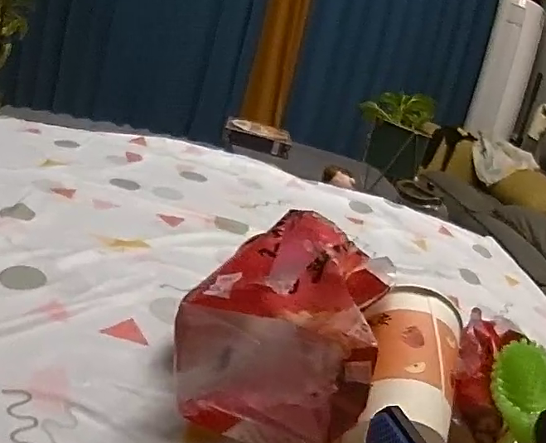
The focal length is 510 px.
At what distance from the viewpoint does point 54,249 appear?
1.123 feet

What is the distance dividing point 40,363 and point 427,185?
104.1cm

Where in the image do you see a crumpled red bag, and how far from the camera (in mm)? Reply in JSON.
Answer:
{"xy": [271, 349], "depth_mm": 215}

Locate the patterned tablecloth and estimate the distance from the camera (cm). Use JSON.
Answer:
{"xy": [22, 266], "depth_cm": 30.9}

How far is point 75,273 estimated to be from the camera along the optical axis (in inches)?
12.61

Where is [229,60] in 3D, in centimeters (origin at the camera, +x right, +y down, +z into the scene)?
(-25.3, -105.0, 319.1)

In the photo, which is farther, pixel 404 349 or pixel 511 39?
pixel 511 39

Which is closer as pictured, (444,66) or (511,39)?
(511,39)

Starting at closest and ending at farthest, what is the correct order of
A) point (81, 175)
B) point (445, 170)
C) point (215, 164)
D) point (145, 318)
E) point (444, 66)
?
point (145, 318), point (81, 175), point (215, 164), point (445, 170), point (444, 66)

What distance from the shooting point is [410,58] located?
3318mm

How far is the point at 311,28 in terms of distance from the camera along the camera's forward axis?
3181 millimetres

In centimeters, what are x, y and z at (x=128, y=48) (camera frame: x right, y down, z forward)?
(-89.2, -114.6, 307.2)

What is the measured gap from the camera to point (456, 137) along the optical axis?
2868 millimetres

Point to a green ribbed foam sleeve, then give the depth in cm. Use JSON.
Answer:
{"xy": [528, 382], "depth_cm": 21.4}

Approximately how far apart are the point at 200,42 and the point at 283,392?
3.187m

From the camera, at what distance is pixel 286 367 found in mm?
215

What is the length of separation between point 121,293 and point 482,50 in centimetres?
368.8

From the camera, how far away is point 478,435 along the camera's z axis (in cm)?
25.4

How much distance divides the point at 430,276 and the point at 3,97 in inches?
131.45

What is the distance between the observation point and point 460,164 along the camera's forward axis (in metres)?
2.800
